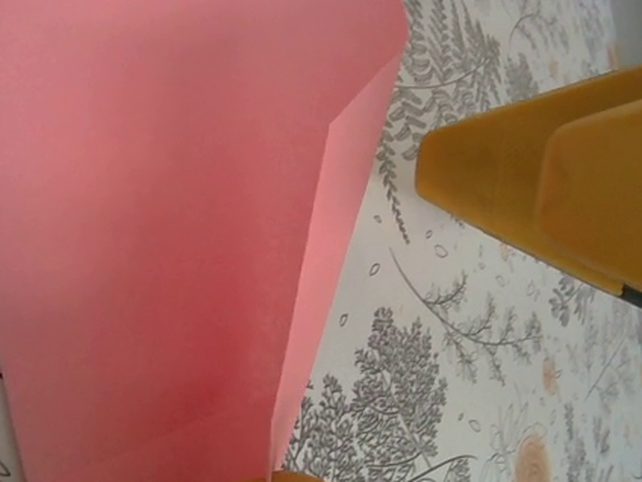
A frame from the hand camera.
- Estimate how far from the lens the surface at <264, 12> is.
- ~13 cm
- Could you estimate how far the surface at <203, 52> is from the camera?
- ~12 cm
- How far from the camera would you say the surface at <37, 167> is?
- ~9 cm
- How far is the surface at <37, 167> located from the surface at <609, 79>?
- ~13 cm
- Given 30 cm, is the surface at <352, 282> nearer the camera than that? Write 1 for yes and 0 for no.
- 1
- Along the viewing direction, how far away is the surface at <609, 79>?
- ~15 cm
